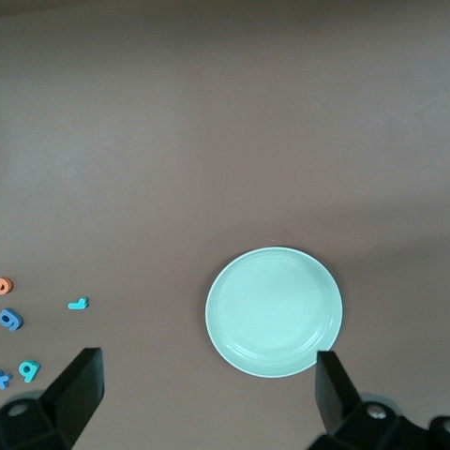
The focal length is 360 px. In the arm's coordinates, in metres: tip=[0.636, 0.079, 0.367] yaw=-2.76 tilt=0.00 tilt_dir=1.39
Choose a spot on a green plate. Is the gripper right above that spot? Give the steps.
Green plate: pixel (275, 305)
Spot straight below the gripper: (227, 237)
Error right in the image: about 0.070 m
Error up in the image: about -0.102 m
Image right, in the arm's axes = (cos(yaw), sin(yaw)) = (cos(-2.76), sin(-2.76)) = (-0.928, -0.372)
Image up, in the arm's axes = (-sin(yaw), cos(yaw)) = (0.372, -0.928)
Move = error right * image right + error up * image up = 0.070 * (-0.928, -0.372) + (-0.102) * (0.372, -0.928) = (-0.103, 0.069) m
Goal = tip + move = (0.636, 0.079) + (-0.103, 0.069) = (0.533, 0.148) m
Distance to move = sqrt((-0.103)^2 + 0.069^2) = 0.124 m
Lined up (within 0.02 m)? 0.124 >= 0.02, so no
